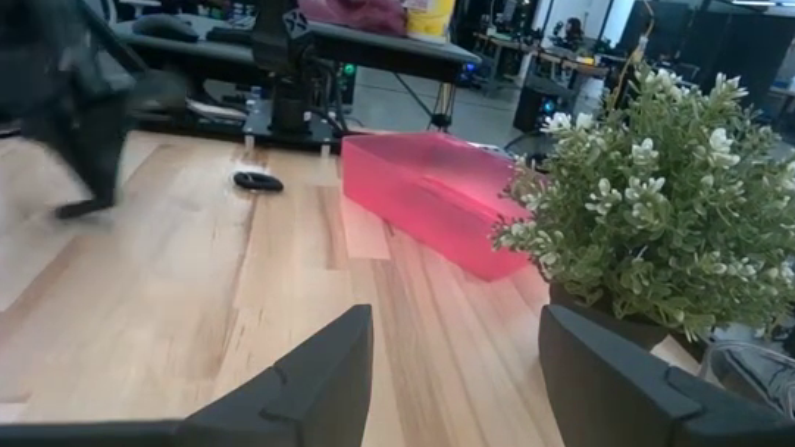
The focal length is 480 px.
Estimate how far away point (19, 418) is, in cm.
24.6
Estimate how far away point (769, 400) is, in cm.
34.8
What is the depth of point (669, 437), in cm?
6.2
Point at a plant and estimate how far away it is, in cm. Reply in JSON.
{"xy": [673, 228], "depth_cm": 23.2}
